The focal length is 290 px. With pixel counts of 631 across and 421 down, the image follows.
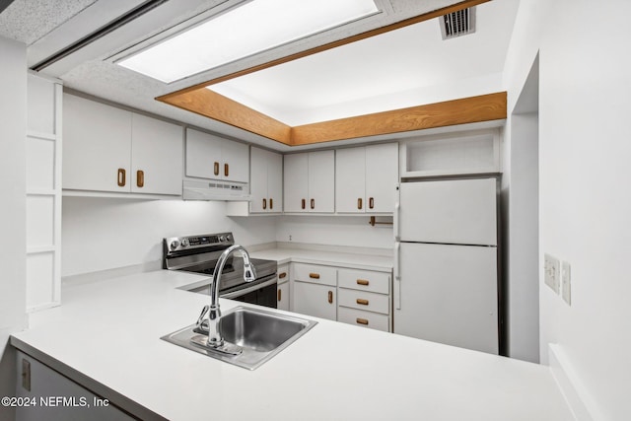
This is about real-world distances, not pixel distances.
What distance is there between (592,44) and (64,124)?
7.90 ft

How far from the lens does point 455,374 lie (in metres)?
0.93

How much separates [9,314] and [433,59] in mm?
2861

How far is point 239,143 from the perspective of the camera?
3.03m

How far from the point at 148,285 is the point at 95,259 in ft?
1.56

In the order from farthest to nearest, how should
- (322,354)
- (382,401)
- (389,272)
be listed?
(389,272)
(322,354)
(382,401)

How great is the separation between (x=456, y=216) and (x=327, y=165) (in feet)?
5.09

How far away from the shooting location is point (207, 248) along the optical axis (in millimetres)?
2910

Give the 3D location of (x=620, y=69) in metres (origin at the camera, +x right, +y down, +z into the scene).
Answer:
(0.54, -0.25, 0.51)

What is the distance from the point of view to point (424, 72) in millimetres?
2406

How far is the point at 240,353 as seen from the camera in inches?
43.5

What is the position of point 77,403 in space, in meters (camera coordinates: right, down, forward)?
(-0.83, 0.68, 1.02)

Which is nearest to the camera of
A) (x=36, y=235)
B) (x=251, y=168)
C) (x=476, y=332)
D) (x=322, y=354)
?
(x=322, y=354)

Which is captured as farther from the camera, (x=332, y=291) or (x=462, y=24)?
(x=332, y=291)

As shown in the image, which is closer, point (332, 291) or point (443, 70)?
point (443, 70)

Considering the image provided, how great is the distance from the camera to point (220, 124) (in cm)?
246

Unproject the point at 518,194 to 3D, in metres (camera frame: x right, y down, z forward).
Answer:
(1.23, -0.10, 1.77)

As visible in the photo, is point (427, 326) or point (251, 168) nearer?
point (427, 326)

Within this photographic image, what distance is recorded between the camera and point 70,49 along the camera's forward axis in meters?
1.35

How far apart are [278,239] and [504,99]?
2911 millimetres

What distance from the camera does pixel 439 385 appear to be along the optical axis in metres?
0.88

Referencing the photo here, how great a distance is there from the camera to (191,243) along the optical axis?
2734 millimetres

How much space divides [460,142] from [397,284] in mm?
1536
